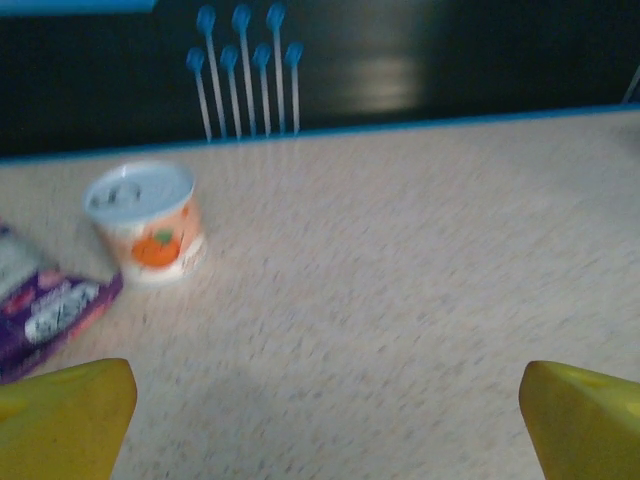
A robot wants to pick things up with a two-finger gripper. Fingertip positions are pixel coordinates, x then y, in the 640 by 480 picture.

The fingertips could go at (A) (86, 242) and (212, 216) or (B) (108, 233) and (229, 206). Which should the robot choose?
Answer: A

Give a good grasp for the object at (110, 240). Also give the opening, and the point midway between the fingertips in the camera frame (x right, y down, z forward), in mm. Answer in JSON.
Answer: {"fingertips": [[87, 242], [209, 206]], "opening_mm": 90, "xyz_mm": [-127, -12, 293]}

